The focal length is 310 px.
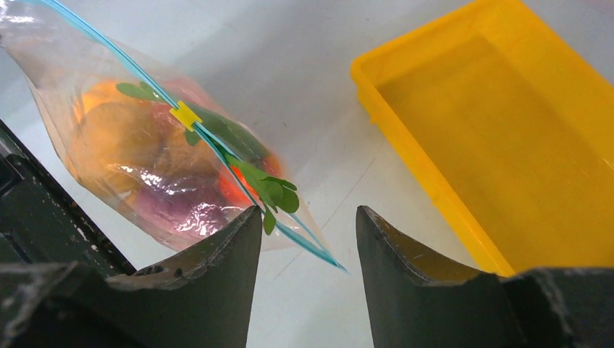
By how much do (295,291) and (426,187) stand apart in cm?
19.0

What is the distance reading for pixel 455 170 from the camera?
380mm

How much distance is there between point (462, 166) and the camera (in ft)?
1.253

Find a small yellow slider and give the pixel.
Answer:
[185, 114]

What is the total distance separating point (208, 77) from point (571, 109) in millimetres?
478

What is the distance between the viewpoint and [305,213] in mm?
360

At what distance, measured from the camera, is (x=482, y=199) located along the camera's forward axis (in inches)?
14.46

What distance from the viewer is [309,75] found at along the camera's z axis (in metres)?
0.430

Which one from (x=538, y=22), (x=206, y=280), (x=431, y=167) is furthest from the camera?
(x=538, y=22)

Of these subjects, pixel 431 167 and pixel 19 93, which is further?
pixel 19 93

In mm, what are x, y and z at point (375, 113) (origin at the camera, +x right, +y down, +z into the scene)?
(80, -76, 381)

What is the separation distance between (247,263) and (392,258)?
0.054 m

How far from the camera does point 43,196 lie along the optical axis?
1.220 ft

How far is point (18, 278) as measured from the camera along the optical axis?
1.34 inches

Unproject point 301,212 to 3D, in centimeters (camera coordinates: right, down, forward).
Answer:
(-0.9, 4.3, 36.2)

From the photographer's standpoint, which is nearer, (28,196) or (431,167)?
(431,167)

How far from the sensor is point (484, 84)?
422 millimetres

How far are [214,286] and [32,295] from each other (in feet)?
0.149
